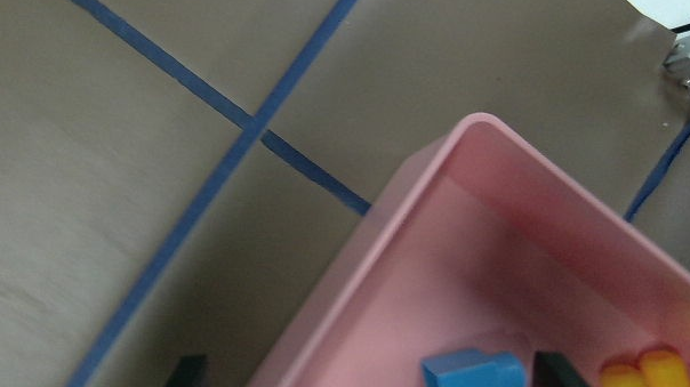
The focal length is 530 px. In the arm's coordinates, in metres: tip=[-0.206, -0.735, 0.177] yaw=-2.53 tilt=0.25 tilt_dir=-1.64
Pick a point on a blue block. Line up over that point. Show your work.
Blue block: pixel (470, 384)
Where the gripper would land: (331, 310)
Gap right in the image ~ 0.090 m
Gap up in the image ~ -0.056 m
Image right, in the arm's axes = (cos(yaw), sin(yaw)) = (cos(-2.53), sin(-2.53)) = (-0.819, -0.574)
Image up, in the arm's axes = (-sin(yaw), cos(yaw)) = (0.574, -0.819)
Move = gap right * image right + gap up * image up = 0.090 * (-0.819, -0.574) + (-0.056) * (0.574, -0.819) = (-0.106, -0.006) m
New position = tip + move = (-0.206, -0.735) + (-0.106, -0.006) = (-0.312, -0.741) m
Distance to move = sqrt((-0.106)**2 + (-0.006)**2) = 0.106 m
Lined up already (within 0.02 m)? 0.106 >= 0.02, so no
